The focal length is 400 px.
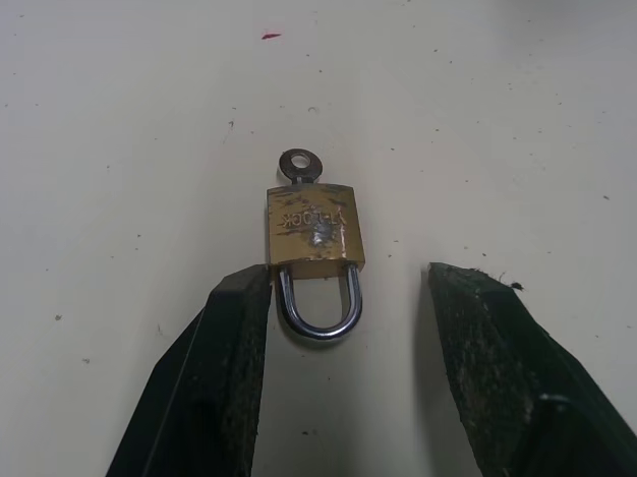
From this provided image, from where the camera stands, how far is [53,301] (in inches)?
3.99

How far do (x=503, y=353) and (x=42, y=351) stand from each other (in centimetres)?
10.2

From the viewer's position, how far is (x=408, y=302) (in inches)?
4.05

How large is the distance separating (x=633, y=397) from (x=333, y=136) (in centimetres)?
10.5

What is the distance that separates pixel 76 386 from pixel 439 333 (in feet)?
0.284

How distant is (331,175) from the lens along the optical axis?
12.2cm

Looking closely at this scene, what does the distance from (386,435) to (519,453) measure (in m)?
0.031

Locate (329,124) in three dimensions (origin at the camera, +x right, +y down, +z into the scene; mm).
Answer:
(4, -38, 133)

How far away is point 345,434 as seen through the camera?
0.287 ft

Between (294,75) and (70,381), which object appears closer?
(70,381)

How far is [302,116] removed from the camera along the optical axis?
134mm

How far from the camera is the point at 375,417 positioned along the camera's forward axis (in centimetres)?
8.9

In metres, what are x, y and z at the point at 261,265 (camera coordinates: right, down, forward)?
(-0.015, 0.007, 0.104)

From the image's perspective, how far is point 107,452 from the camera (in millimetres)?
84

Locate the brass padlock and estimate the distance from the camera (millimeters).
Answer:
(311,228), 99 millimeters

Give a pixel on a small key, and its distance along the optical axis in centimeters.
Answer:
(297,166), 12.1 centimeters

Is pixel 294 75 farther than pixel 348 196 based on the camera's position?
Yes

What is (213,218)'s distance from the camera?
0.374 feet
